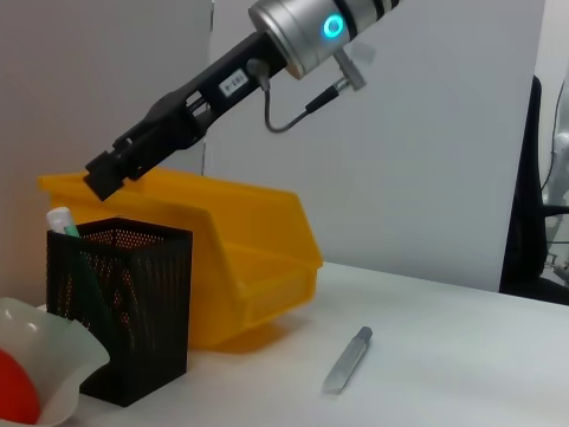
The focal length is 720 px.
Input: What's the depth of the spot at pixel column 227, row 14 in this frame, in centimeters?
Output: 91.1 centimeters
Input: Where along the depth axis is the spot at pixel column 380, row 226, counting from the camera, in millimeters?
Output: 907 millimeters
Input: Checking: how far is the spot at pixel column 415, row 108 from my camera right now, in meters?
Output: 0.869 meters
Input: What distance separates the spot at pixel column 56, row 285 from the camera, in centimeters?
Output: 48.7 centimeters
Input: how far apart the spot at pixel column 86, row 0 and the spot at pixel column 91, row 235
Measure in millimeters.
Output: 293 millimeters
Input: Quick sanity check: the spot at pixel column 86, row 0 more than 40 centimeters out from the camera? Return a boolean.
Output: true
